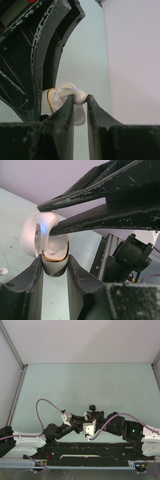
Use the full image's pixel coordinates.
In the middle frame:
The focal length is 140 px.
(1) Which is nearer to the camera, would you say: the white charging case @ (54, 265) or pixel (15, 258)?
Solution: The white charging case @ (54, 265) is the nearer one.
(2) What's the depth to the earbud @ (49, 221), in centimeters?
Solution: Close to 10.4 centimeters.
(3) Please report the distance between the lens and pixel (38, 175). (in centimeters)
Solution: About 71.9 centimeters.
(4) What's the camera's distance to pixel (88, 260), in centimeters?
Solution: The camera is 52.1 centimeters from pixel (88, 260).
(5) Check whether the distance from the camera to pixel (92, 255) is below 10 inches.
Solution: No
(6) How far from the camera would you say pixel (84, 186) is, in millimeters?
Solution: Its depth is about 132 millimeters.
